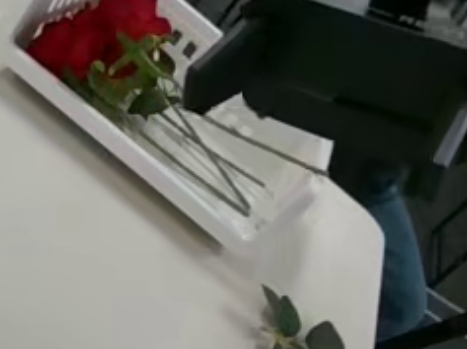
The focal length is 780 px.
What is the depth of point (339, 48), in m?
0.343
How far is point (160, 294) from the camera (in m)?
0.709
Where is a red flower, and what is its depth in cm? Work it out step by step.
Position in the image: (73, 44)
Edges: (41, 64), (156, 3)
Size in pixels = √((156 − 41)² + (64 − 3)²) = 130 px
Actual size ≈ 14.6 cm
Distance from the camera = focal length × actual size / size in pixels = 780 × 14.6 / 130 = 87.6 cm
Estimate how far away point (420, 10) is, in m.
0.352
